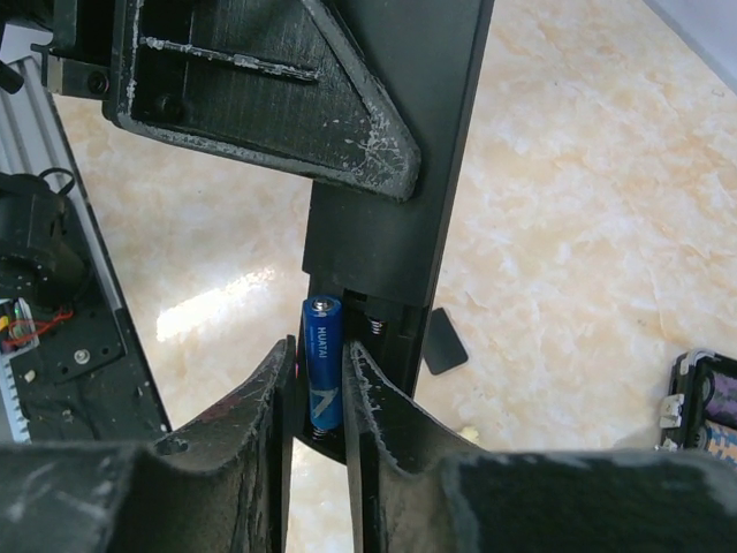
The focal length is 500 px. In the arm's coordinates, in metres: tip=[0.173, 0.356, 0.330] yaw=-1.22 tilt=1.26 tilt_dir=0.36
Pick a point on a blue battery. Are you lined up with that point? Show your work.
Blue battery: pixel (323, 363)
Spot straight below the gripper: (319, 348)
Error right in the picture ≈ 0.001 m
Error up in the picture ≈ -0.006 m
Picture right, in the arm's axes = (cos(yaw), sin(yaw)) = (cos(-1.22), sin(-1.22)) = (0.344, -0.939)
Picture up, in the arm's axes = (-sin(yaw), cos(yaw)) = (0.939, 0.344)
Move = error right × picture right + error up × picture up = 0.001 × (0.344, -0.939) + (-0.006) × (0.939, 0.344) = (-0.005, -0.003) m
New position = tip + move = (0.173, 0.356) + (-0.005, -0.003) = (0.168, 0.353) m
Distance to move = √((-0.005)² + (-0.003)²) = 0.006 m
Lined up (within 0.02 m)? 0.006 < 0.02, so yes
